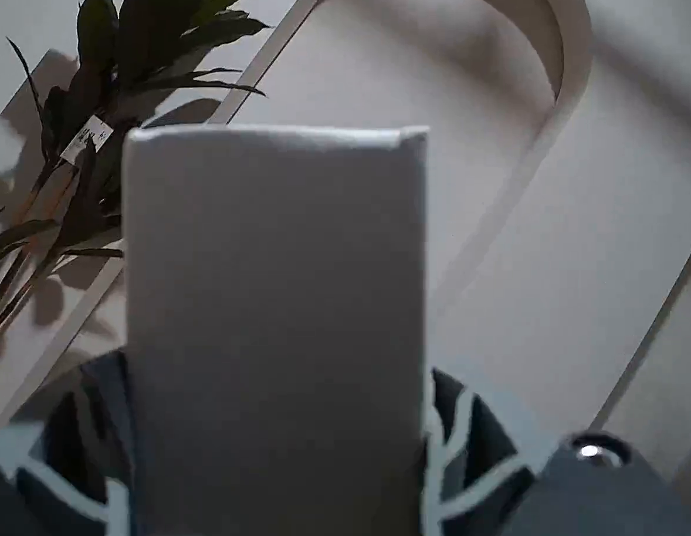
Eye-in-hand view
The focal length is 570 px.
[request] Give the depth of pixel (x=39, y=192) relative to the camera. Answer in centimeters.
[reply] 131 centimeters.
[request] Estimate depth: pixel (x=227, y=44). Answer in centimeters.
[reply] 144 centimeters.
[request] Please estimate how far pixel (x=82, y=224) lies from pixel (x=240, y=44). Answer in centimeters.
[reply] 63 centimeters.
[request] Is it the case that pixel (x=82, y=224) lies farther from the camera than pixel (x=588, y=33)? Reply YES or NO.
[reply] NO.
[request] So how far away from us is pixel (x=522, y=246) in this picture in centimeters?
[reply] 154 centimeters.
[request] Does pixel (x=240, y=44) fall at a range of less than 100 centimeters from the camera? Reply YES or NO.
[reply] NO.
[request] What's the depth to pixel (x=638, y=352) in centimeters?
[reply] 177 centimeters.
